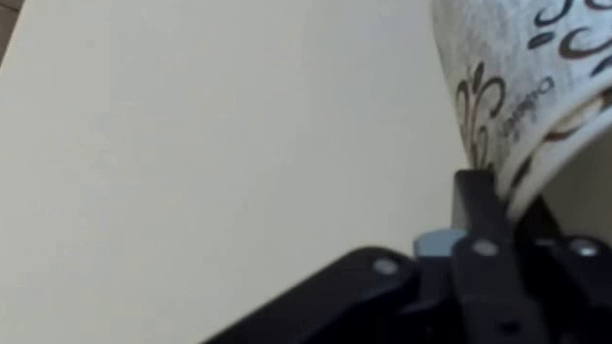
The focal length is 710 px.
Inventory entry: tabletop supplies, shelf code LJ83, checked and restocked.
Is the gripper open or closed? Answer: closed on something
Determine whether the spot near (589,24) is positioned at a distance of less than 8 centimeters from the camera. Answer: nope
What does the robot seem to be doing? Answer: gripping an item by its rim
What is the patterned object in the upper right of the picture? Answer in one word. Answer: cup
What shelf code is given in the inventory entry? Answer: LJ83
